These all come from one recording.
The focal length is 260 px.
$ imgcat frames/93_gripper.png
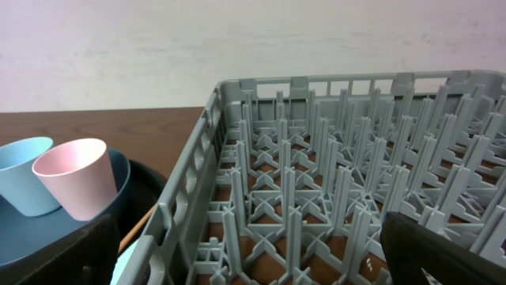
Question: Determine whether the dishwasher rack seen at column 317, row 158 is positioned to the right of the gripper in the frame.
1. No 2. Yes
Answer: 2

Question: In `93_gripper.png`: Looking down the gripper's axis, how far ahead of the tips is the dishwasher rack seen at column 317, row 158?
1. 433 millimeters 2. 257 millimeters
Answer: 2

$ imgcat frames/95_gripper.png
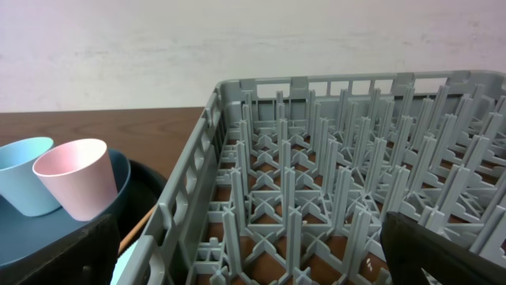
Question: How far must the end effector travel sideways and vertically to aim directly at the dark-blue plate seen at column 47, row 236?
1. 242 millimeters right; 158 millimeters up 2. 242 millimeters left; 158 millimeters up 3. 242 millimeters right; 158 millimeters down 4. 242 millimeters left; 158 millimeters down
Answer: 4

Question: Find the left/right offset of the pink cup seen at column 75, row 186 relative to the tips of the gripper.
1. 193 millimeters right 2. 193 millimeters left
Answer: 2

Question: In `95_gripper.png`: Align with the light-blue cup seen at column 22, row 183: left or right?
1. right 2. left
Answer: 2

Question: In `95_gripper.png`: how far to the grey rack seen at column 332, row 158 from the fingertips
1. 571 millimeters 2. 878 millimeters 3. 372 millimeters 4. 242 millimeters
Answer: 4

